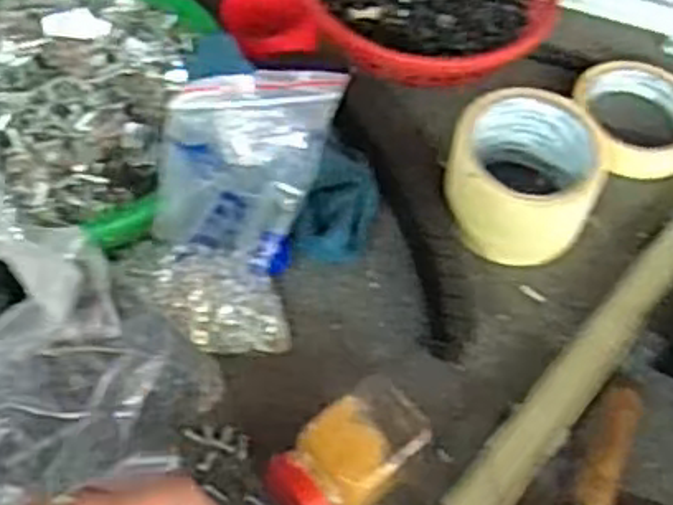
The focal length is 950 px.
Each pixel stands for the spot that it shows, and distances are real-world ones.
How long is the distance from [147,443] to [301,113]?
212 millimetres

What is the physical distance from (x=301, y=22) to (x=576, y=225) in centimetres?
24.6

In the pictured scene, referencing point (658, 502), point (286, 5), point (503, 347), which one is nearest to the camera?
point (658, 502)

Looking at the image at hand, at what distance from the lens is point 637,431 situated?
22.71 inches

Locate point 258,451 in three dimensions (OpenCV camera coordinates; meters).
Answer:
(-0.046, 0.117, 0.567)

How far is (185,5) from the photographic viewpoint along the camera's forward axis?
67.2cm

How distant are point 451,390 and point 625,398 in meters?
0.106

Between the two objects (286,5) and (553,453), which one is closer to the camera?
(553,453)

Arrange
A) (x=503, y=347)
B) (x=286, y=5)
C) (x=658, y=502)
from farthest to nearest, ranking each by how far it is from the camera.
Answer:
(x=286, y=5) > (x=503, y=347) > (x=658, y=502)

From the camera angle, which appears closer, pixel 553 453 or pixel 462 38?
pixel 553 453

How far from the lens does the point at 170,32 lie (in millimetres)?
652

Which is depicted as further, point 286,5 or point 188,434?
point 286,5

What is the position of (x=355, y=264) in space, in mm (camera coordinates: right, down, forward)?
(13, 8, 652)

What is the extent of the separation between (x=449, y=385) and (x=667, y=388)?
0.140m

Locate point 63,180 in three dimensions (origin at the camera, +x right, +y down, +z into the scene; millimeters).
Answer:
(-166, -44, 575)

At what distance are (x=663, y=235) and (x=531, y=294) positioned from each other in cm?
10.4

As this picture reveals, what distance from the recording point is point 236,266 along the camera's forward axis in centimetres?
61.4

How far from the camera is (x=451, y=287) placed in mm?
597

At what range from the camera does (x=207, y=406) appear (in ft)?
1.886

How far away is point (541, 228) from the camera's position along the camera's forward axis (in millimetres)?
627

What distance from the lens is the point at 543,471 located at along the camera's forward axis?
0.557m

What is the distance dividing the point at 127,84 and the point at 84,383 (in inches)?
9.02

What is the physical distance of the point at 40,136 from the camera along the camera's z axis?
0.593 m
